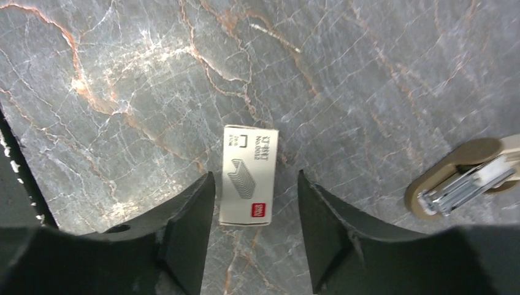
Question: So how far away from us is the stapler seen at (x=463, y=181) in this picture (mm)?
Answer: Its depth is about 164 millimetres.

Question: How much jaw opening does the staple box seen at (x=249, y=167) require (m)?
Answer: Roughly 0.031 metres.

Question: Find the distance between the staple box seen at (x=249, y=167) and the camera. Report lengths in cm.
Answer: Its depth is about 15.1 centimetres.

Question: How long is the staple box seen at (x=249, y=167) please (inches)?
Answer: Roughly 2.4 inches at its longest.

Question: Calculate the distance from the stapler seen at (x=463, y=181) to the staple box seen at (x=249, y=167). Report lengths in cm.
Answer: Around 13.4 centimetres.

